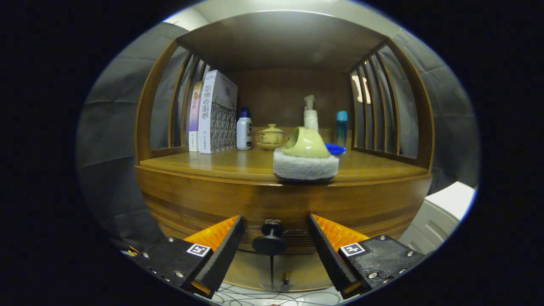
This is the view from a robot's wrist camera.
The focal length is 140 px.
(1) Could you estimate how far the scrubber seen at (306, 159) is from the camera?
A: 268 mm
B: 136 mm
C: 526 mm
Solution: B
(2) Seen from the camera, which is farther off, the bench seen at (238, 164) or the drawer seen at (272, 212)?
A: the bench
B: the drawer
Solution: A
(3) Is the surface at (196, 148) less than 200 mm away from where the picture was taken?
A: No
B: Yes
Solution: A
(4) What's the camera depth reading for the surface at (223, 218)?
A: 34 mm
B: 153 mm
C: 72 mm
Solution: B
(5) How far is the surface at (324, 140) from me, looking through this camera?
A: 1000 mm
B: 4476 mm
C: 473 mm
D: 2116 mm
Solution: C
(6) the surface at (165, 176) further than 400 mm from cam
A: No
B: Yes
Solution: A
